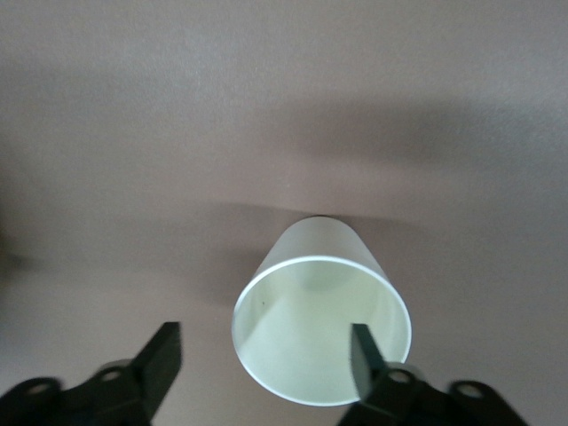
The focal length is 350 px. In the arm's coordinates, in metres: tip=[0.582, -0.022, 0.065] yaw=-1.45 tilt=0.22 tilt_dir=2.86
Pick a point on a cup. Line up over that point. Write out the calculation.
Cup: at (320, 283)
Spot straight below the gripper: (268, 331)
Gap right in the picture ≈ 0.027 m
Gap up in the picture ≈ -0.002 m
Picture right, in the arm's axes = (cos(yaw), sin(yaw)) = (cos(-1.45), sin(-1.45)) = (0.121, -0.993)
Picture up, in the arm's axes = (-sin(yaw), cos(yaw)) = (0.993, 0.121)
Move = gap right × picture right + gap up × picture up = 0.027 × (0.121, -0.993) + (-0.002) × (0.993, 0.121) = (0.001, -0.027) m
New position = tip + move = (0.582, -0.022) + (0.001, -0.027) = (0.583, -0.049) m
Length of the move = √(0.001² + (-0.027)²) = 0.027 m
Lined up before moving (within 0.02 m)? 0.027 ≥ 0.02, so no
